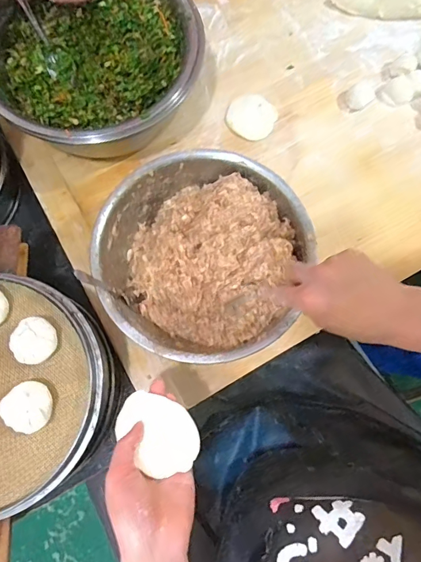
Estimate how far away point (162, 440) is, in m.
0.39
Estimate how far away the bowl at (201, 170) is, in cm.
53.1
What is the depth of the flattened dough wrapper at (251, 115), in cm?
64.8
